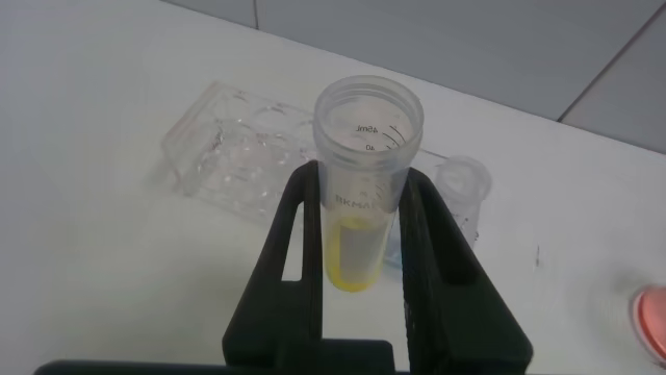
Input: How far away does the spot at pixel 154,291 sit from the point where this was shot? Reply in plain English.
Output: About 26.6 cm from the camera.
Input: How far away does the spot at pixel 451,279 sit from the point where this was shot? Reply in plain English.
Output: About 8.1 cm from the camera.
Input: How far away does the spot at pixel 455,258 sit from the point where this was shot? Reply in plain English.
Output: About 8.5 cm from the camera.
